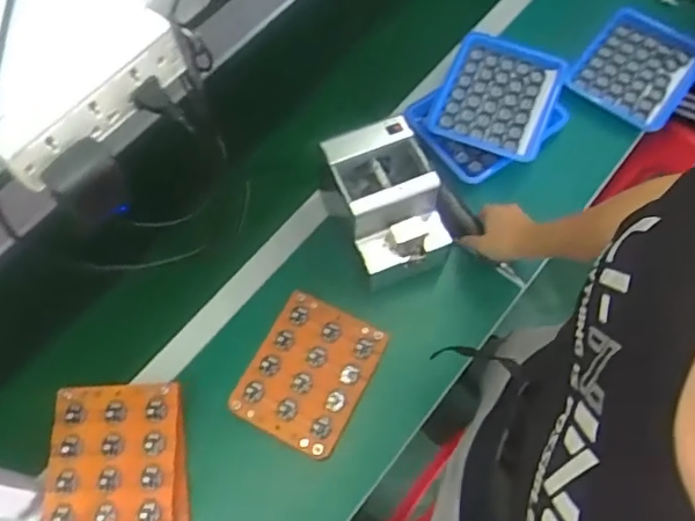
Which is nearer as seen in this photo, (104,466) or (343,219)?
(104,466)

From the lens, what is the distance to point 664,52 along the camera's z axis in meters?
1.137

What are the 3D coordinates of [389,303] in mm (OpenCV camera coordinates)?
(63, 65, 965)

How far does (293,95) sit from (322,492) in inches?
28.82

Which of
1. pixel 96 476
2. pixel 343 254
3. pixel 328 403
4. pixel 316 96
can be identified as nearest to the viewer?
pixel 96 476

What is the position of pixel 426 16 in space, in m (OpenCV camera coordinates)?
(0.149, -0.457, 1.216)

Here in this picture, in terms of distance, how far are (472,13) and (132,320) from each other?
0.871 m

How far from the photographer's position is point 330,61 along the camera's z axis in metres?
1.215

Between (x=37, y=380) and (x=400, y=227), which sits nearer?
(x=400, y=227)

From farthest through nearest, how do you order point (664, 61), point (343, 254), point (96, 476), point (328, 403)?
point (664, 61) → point (343, 254) → point (328, 403) → point (96, 476)

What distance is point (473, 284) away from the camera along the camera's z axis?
0.979 meters

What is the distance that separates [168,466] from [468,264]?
0.501 meters

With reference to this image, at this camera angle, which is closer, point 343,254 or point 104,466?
point 104,466

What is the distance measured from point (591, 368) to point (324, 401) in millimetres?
552

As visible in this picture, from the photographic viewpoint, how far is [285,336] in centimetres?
89.6

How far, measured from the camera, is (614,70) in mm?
1106

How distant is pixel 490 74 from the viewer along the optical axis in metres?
1.063

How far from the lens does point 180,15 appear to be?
1.824 feet

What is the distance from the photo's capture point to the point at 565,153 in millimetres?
1018

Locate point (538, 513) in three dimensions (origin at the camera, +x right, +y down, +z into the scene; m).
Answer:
(0.100, 0.132, 0.340)

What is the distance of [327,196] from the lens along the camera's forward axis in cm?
99.9

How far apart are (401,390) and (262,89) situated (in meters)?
0.613

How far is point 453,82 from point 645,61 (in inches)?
13.60
